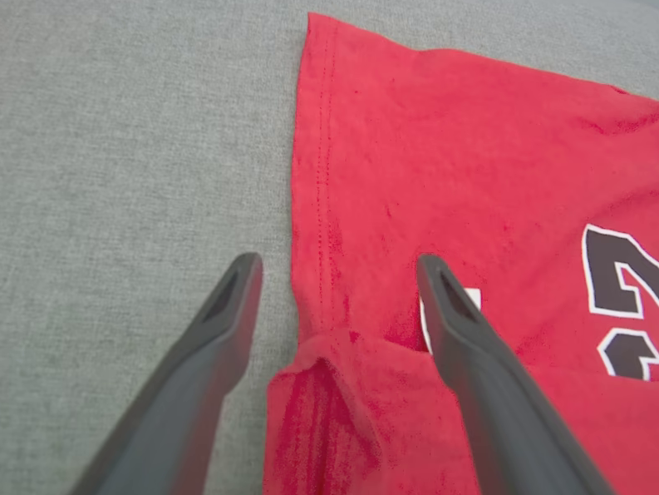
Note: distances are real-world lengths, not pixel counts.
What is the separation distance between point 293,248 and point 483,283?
0.08m

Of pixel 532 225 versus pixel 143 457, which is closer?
pixel 143 457

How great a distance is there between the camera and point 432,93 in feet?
0.70

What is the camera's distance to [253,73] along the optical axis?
0.21m

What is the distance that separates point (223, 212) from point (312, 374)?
7.7 centimetres

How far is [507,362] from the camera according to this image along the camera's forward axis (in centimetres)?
7.0

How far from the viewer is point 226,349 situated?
8.1cm

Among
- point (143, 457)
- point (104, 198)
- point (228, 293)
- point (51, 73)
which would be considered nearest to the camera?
point (143, 457)

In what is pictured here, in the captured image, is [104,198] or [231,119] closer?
[104,198]

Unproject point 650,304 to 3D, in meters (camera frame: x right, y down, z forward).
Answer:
(0.153, 0.027, 0.182)

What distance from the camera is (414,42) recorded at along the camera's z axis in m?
0.23

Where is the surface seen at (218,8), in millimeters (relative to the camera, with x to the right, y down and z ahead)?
(-62, -133, 225)

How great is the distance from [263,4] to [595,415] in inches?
10.36

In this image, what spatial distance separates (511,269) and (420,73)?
0.390ft

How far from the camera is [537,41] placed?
254 mm

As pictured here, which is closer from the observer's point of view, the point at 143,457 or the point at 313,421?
the point at 143,457

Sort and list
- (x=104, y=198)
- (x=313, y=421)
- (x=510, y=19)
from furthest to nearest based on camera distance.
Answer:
(x=510, y=19), (x=104, y=198), (x=313, y=421)

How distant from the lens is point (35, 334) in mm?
150

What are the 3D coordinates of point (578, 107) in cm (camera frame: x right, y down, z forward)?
(14.6, -8.2, 22.6)

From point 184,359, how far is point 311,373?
0.07 meters

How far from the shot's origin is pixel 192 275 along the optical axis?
0.16 metres

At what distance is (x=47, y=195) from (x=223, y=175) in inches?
2.77

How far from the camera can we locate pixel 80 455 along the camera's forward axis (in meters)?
0.14
